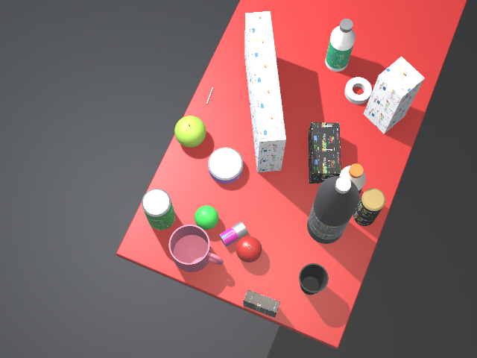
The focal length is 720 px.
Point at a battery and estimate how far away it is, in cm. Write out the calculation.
Location: (233, 233)
Edges: (222, 240), (244, 227)
Apparent span = sqrt((244 - 222)^2 + (240 - 227)^2) = 26 px
Real span ≈ 6.1 cm
Depth = focal length * real span / apparent span = 720 * 6.1 / 26 = 168.9 cm
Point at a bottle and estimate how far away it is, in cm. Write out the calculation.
Location: (340, 46)
Edges: (329, 41), (352, 48)
Apparent span = sqrt((352 - 329)^2 + (48 - 41)^2) = 24 px
Real span ≈ 5.6 cm
Depth = focal length * real span / apparent span = 720 * 5.6 / 24 = 168.0 cm
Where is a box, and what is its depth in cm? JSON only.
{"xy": [393, 95], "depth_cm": 161.3}
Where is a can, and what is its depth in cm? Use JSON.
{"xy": [369, 206], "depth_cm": 158.4}
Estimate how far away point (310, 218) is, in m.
1.631
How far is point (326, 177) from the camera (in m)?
1.703
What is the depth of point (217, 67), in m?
1.847
